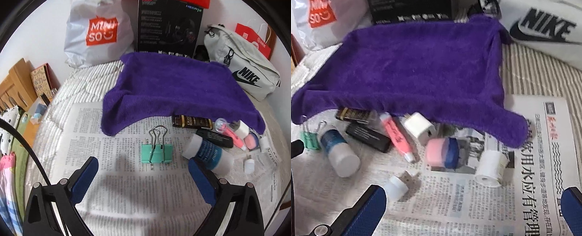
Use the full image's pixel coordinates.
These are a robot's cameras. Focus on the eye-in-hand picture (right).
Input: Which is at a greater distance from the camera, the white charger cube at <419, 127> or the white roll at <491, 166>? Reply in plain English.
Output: The white charger cube is further.
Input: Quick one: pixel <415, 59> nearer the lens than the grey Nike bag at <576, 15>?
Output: no
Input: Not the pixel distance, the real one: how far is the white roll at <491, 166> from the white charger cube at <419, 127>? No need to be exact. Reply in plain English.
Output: 9 cm
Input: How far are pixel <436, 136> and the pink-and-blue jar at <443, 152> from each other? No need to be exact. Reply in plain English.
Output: Around 4 cm, point to point.
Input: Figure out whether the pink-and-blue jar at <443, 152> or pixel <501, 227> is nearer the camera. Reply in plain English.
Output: Pixel <501, 227>, by the look of it.
